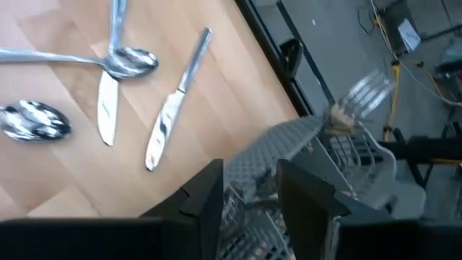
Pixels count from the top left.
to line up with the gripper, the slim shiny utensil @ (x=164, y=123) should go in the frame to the right.
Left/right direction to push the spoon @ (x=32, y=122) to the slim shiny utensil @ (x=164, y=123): right.
